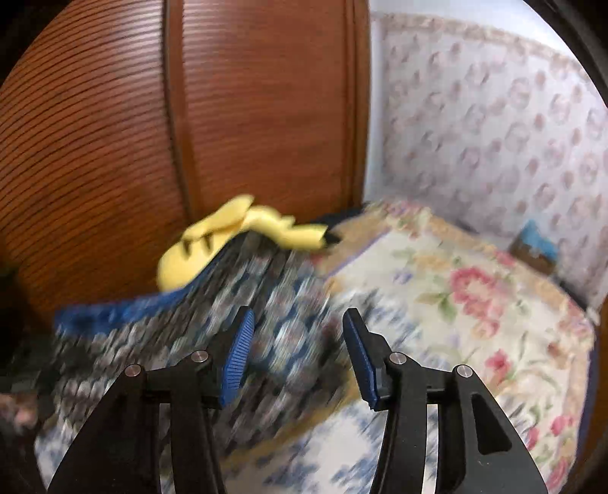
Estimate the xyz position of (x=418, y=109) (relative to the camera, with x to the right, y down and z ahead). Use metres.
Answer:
(0.872, -1.037, 1.313)

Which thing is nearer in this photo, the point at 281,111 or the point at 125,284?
the point at 125,284

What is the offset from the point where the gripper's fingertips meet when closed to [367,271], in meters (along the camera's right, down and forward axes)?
(0.208, 0.023, 0.564)

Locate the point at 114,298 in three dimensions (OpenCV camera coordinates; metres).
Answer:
(-0.598, 0.151, 0.577)

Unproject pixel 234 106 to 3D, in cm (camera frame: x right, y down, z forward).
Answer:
(-18.6, -42.3, 57.2)

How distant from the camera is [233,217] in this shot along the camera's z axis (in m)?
0.58

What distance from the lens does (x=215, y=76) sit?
0.48m

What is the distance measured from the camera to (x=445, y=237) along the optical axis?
0.85 meters

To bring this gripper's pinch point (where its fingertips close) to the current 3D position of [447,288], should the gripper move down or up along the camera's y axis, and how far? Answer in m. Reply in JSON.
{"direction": "down", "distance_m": 0.080}

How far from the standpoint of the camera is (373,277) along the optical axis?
0.67 metres

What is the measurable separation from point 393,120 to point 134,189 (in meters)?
1.77

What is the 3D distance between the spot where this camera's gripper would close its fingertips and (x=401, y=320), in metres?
0.45

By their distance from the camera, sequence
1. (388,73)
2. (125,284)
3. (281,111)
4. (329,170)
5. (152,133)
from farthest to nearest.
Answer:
1. (388,73)
2. (329,170)
3. (281,111)
4. (125,284)
5. (152,133)

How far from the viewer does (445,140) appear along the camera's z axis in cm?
127.7

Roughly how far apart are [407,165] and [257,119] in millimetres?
1402

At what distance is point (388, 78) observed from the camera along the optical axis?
4.408ft

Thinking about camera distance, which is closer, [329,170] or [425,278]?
[425,278]

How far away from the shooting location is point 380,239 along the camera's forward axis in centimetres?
82.3

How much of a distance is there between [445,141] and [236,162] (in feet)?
4.77

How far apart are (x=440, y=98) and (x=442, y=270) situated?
130.1 centimetres

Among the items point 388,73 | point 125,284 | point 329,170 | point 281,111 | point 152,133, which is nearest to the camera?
point 152,133

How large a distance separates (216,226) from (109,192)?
1.076 feet

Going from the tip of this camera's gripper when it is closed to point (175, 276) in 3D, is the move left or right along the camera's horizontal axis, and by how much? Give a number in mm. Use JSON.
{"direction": "left", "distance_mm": 292}

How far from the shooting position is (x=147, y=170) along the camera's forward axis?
1.674ft

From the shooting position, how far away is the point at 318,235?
618 mm

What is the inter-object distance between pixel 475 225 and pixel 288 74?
1551mm
